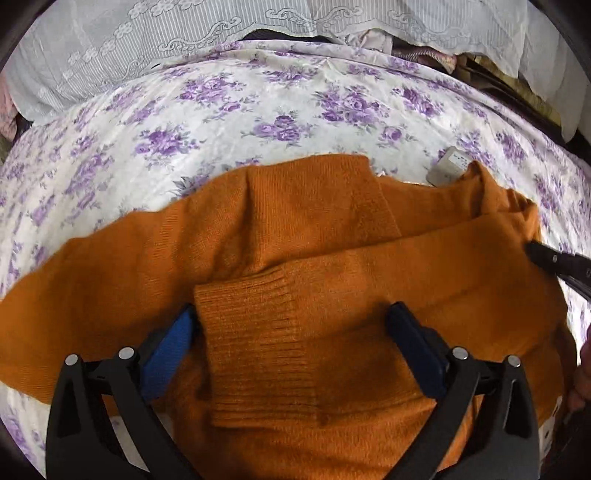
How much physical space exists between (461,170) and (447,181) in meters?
0.033

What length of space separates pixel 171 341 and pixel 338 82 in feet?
0.898

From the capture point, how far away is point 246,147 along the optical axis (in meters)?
0.165

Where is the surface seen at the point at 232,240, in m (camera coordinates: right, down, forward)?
(-0.030, 0.000, 0.111)

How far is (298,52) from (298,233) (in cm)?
29.2

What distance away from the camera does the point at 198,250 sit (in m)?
0.108

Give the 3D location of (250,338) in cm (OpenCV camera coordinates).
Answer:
(-1.8, 4.1, 8.8)

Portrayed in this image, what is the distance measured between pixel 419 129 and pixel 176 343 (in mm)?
265

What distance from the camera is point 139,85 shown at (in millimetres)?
220

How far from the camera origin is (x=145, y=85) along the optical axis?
0.704 feet

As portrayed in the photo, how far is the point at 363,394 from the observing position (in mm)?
76

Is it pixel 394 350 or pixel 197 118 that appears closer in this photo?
pixel 394 350

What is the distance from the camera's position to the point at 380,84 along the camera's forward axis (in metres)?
0.203

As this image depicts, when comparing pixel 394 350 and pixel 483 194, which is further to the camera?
pixel 483 194

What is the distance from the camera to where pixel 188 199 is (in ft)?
0.422

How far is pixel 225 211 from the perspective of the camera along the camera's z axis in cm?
11.8

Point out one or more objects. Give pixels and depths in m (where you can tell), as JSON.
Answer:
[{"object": "ribbed cuff", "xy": [254, 332], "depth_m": 0.089}, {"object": "grey paper tag", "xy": [449, 166], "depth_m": 0.165}, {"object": "pale lace-edged cloth", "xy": [111, 55]}, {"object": "orange sweater", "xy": [332, 229], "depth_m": 0.115}]

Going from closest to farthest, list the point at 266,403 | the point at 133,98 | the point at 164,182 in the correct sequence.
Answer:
the point at 266,403
the point at 164,182
the point at 133,98
